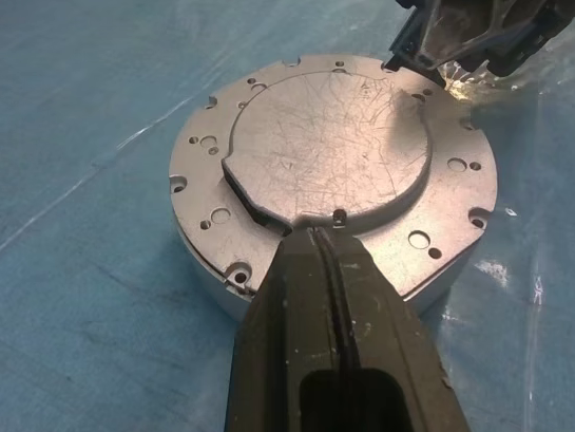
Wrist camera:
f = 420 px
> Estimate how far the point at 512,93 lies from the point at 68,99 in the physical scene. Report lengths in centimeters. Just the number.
23.1
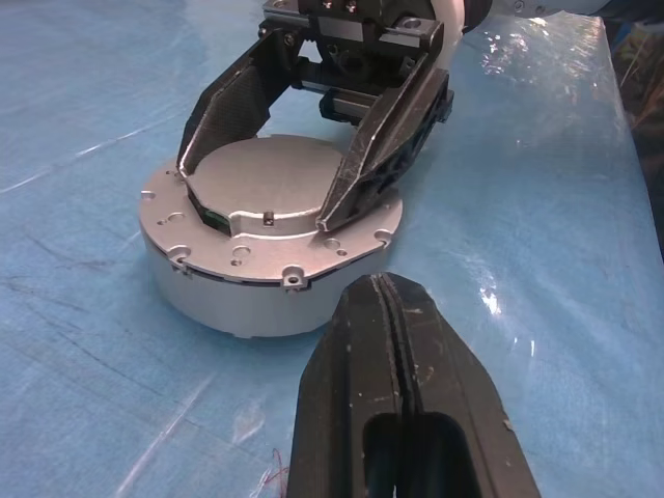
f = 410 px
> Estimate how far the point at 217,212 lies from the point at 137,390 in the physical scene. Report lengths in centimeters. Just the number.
6.2
